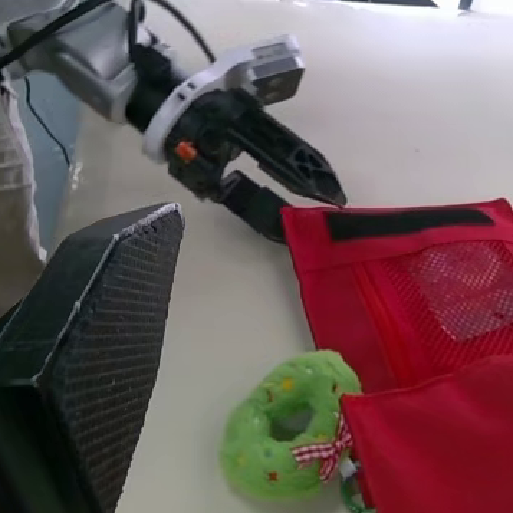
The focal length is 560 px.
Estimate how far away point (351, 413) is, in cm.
25.7
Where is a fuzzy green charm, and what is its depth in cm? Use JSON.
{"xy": [292, 413], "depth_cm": 27.9}
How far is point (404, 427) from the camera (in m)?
0.253
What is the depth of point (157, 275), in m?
0.089
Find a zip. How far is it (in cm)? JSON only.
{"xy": [387, 328], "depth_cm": 32.9}
